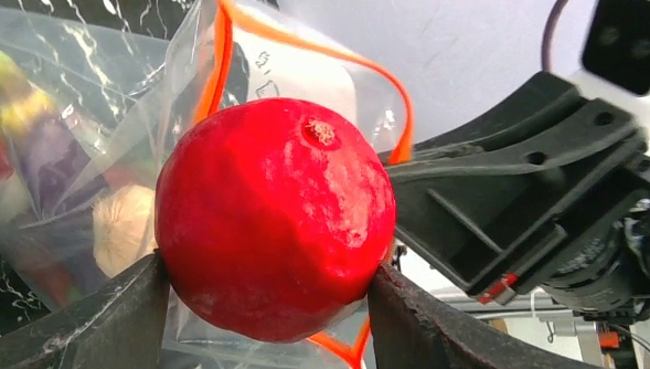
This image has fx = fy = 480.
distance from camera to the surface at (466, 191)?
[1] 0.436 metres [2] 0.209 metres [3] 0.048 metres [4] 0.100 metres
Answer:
[2] 0.209 metres
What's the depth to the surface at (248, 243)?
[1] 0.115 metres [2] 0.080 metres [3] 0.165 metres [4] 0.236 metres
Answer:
[1] 0.115 metres
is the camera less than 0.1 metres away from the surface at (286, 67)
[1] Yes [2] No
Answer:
[2] No
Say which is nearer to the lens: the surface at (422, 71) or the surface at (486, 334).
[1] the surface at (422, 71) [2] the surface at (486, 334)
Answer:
[2] the surface at (486, 334)
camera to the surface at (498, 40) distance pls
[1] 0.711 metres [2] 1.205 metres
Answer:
[1] 0.711 metres
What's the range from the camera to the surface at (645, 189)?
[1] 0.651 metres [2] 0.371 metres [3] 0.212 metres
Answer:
[3] 0.212 metres
